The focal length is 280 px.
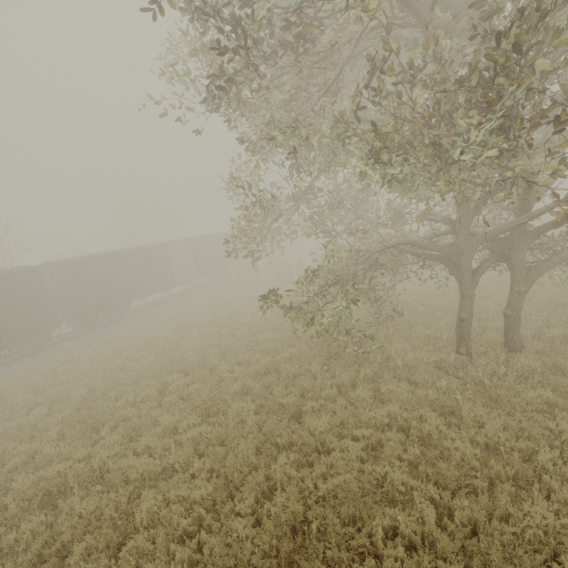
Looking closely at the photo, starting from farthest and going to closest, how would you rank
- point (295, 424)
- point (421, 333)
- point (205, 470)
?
1. point (421, 333)
2. point (295, 424)
3. point (205, 470)

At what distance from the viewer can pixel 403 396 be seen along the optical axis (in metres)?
7.33

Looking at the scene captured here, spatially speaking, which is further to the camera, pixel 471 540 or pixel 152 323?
pixel 152 323

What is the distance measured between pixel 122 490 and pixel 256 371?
16.0ft

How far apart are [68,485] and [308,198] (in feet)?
38.8

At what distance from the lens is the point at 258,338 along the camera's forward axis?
12.8 meters

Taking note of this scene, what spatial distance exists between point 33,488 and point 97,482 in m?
1.41

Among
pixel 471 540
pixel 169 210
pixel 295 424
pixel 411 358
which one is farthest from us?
pixel 169 210

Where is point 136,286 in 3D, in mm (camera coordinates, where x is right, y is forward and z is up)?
(-11032, 21203, -166)

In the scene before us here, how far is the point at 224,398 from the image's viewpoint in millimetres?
8438

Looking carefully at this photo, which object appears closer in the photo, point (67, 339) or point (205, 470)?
point (205, 470)

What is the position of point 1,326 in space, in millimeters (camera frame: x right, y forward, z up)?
(-14549, 14617, -2170)

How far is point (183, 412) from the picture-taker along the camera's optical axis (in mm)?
8156

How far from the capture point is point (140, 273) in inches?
850

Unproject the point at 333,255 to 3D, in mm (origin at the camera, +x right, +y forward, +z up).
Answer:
(1847, 10648, 1081)

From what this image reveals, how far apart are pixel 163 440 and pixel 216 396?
6.25ft

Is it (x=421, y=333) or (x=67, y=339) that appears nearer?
(x=421, y=333)

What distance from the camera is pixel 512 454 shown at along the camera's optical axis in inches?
224

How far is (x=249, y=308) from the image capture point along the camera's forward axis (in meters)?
18.6

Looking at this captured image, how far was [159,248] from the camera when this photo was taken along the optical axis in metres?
23.1

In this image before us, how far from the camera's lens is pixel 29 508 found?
5.87 metres

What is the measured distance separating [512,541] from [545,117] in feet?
19.5

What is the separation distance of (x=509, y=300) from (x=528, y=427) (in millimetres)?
3958
